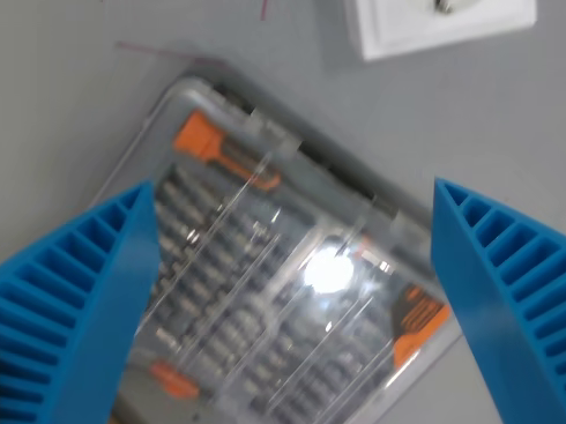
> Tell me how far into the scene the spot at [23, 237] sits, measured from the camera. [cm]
32.8 centimetres from the camera.
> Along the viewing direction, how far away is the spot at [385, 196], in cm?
31.6 centimetres, roughly.
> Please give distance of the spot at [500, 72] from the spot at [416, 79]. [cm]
Straight line: 3.6 centimetres.
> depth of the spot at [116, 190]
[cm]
The spot at [116, 190] sits about 30.5 centimetres away.
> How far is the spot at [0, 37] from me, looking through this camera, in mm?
Maybe 290 millimetres.
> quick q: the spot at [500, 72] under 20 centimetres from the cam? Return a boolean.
false
